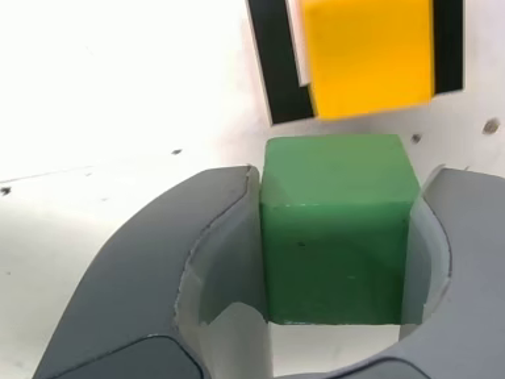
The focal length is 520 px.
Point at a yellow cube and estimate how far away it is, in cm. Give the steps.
Pixel: (368, 42)
Edge pixels: (303, 47), (431, 27)
Apparent span = sqrt((431 - 303)^2 + (47 - 27)^2) = 130 px
True span ≈ 4.2 cm
Depth = focal length * true span / apparent span = 520 * 4.2 / 130 = 16.8 cm
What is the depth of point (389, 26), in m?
0.164
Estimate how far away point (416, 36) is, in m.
0.165
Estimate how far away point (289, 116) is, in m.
0.263
